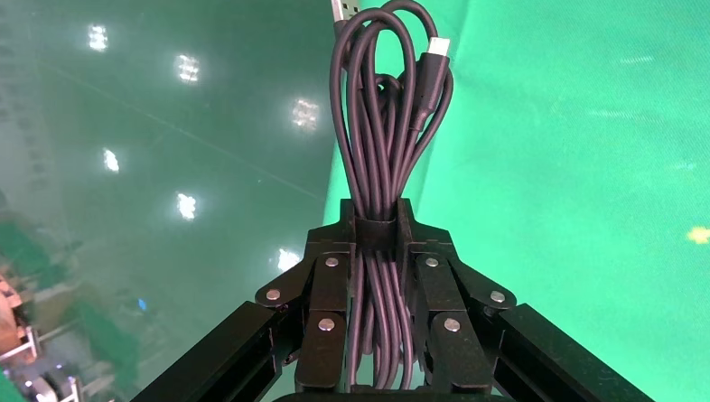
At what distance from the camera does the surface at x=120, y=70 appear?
63.2 centimetres
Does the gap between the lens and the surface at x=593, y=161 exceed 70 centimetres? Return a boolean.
False
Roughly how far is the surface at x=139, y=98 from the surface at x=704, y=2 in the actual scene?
68.8 centimetres
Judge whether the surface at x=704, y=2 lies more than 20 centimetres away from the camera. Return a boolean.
True
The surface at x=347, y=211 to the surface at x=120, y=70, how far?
64.2 centimetres
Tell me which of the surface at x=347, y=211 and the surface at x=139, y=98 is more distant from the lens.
The surface at x=139, y=98
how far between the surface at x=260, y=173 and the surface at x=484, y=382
49.6 centimetres
